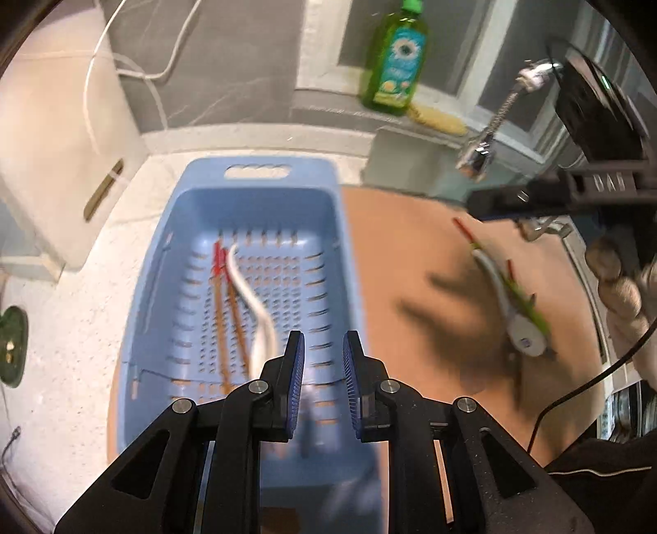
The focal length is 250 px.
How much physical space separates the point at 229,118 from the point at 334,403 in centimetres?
45.9

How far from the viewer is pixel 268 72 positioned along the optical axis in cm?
30.2

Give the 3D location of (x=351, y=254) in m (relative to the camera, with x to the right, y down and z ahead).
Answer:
(0.023, -0.016, 0.209)

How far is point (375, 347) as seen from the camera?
227 mm

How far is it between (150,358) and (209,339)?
0.226 ft

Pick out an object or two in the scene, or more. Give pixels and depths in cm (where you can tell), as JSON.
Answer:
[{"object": "tap", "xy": [489, 135], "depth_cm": 23.4}, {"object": "white spoon", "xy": [250, 296], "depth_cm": 24.0}, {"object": "orange board", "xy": [431, 254], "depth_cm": 29.5}, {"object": "green bottle", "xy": [396, 53]}, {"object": "yellow sponge", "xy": [437, 116], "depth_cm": 40.8}, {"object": "blue slotted basket", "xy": [185, 230], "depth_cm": 24.3}]

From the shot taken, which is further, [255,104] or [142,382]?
[255,104]

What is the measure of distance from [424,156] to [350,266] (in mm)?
271

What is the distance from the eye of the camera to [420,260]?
11.33 inches

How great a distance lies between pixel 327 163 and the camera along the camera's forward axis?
0.282 meters

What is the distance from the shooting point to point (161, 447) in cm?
4.8

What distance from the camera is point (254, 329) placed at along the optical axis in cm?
23.8

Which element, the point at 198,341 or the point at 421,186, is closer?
the point at 198,341

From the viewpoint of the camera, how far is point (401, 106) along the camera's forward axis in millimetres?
379

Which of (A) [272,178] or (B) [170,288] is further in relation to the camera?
(A) [272,178]

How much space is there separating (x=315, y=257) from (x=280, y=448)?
205 mm

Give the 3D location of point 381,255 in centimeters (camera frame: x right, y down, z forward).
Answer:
(6.6, -2.1, 28.7)

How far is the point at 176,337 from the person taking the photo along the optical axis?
20.8 cm
